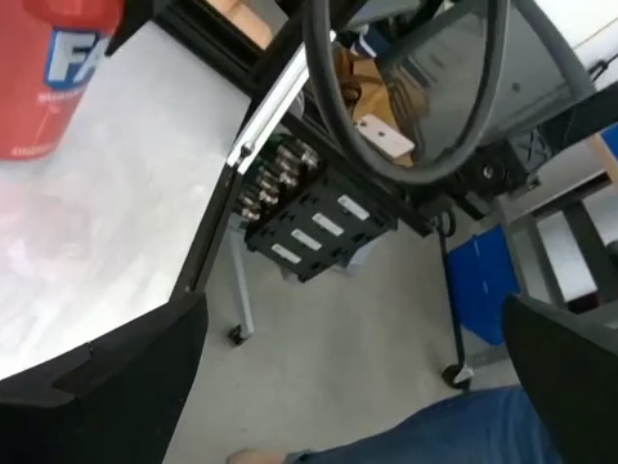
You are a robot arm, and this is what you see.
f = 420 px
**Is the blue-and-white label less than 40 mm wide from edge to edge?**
Yes

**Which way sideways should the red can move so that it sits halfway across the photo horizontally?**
right

